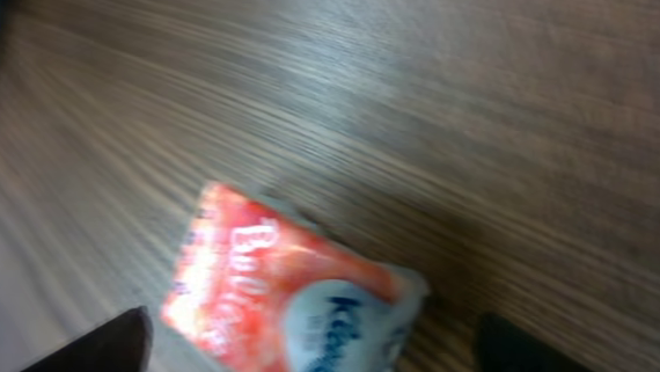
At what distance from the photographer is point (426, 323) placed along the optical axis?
0.382ft

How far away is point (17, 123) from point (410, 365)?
0.862 ft

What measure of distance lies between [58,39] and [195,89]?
11.7 centimetres

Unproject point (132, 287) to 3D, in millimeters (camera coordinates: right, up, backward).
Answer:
(-94, -49, -173)

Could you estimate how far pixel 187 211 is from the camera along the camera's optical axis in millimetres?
160

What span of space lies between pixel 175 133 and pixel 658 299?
17.3 cm

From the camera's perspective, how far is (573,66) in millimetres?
104

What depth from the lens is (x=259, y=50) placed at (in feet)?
0.485

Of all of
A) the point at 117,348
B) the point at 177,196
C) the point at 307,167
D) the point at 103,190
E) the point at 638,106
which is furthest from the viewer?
the point at 103,190

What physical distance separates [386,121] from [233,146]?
0.208 ft

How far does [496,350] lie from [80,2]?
252mm

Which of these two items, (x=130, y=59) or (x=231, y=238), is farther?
(x=130, y=59)

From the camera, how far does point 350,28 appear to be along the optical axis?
132 millimetres

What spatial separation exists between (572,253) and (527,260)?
1.1 centimetres

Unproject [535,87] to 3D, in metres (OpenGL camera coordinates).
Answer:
(0.057, 0.027, -0.107)

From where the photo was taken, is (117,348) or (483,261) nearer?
(117,348)

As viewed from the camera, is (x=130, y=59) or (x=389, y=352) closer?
(x=389, y=352)

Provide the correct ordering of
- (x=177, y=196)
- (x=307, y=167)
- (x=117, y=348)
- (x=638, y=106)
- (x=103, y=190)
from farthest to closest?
(x=103, y=190), (x=177, y=196), (x=307, y=167), (x=638, y=106), (x=117, y=348)

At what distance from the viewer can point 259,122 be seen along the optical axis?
14.6cm

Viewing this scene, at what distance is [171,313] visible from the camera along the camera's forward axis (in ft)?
0.388

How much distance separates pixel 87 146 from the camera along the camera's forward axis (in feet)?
0.632

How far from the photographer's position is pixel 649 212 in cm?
9.6

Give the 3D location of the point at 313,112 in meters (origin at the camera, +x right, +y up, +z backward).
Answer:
(-0.006, 0.026, -0.136)
